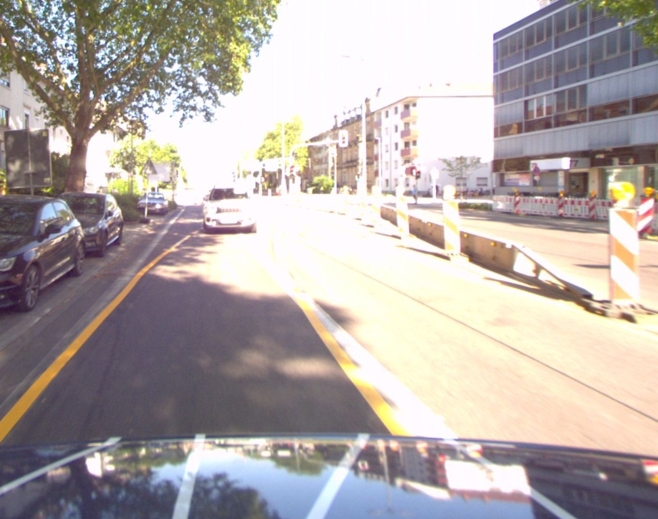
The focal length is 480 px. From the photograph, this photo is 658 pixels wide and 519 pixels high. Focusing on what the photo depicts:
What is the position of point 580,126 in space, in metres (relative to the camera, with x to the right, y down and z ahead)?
(18.65, -10.68, 43.20)

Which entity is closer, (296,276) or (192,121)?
(296,276)

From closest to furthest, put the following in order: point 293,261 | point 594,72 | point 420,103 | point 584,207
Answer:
point 293,261
point 584,207
point 594,72
point 420,103

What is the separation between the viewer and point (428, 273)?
32.3 ft

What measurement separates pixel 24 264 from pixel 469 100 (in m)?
74.7

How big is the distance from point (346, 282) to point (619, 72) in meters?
38.8

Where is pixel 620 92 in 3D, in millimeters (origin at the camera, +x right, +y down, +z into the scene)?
(19671, -12147, 39581)

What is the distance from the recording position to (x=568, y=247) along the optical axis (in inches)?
546

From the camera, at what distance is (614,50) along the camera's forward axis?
130ft

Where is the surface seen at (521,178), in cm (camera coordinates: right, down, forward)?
(1732, -806, 5218)

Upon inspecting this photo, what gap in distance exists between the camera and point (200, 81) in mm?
25164

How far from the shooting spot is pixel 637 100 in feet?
127

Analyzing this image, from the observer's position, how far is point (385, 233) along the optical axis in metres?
17.0

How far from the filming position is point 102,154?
63.1m

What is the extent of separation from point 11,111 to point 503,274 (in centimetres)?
3450

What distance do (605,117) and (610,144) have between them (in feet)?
6.93

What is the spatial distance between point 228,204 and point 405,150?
201ft

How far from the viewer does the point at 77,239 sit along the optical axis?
7509 mm

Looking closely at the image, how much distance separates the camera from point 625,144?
39635 mm

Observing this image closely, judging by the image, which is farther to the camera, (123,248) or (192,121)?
(192,121)

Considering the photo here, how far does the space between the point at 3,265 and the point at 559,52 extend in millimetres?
48596

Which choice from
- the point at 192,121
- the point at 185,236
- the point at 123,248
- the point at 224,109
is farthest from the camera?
the point at 192,121

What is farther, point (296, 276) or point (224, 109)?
point (224, 109)
